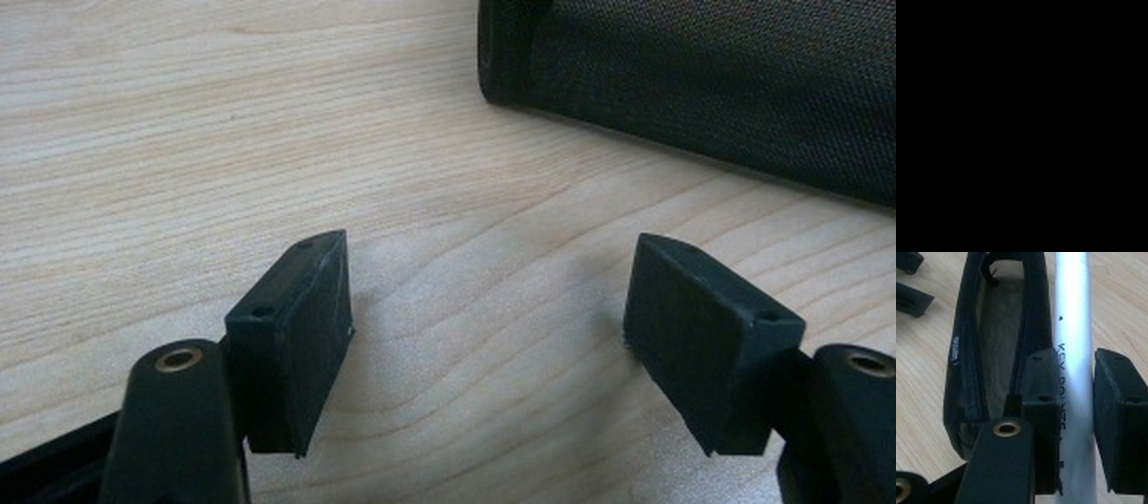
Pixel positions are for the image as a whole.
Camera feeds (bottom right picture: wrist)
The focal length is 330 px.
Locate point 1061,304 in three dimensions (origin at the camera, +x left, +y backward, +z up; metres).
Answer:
(-0.014, -0.111, 0.025)

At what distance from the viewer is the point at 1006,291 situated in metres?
0.333

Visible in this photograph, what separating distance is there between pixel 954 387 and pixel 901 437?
0.263 feet

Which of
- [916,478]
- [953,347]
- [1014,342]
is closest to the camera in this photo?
[916,478]

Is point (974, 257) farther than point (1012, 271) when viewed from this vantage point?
No

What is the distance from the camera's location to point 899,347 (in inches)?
11.57

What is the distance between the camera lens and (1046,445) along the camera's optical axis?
0.256 feet

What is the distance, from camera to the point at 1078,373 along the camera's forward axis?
0.319 feet

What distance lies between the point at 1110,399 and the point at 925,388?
8.35 inches

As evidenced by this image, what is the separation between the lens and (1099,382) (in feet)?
0.301

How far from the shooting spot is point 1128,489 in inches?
3.20

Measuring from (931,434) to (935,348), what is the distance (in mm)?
82

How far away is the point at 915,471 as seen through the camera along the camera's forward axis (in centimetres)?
23.1

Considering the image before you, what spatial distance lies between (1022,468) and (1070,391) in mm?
40

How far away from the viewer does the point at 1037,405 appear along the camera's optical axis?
0.248ft

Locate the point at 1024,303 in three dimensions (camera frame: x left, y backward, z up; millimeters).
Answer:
(-2, -227, 52)

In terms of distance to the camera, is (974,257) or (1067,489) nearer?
(1067,489)
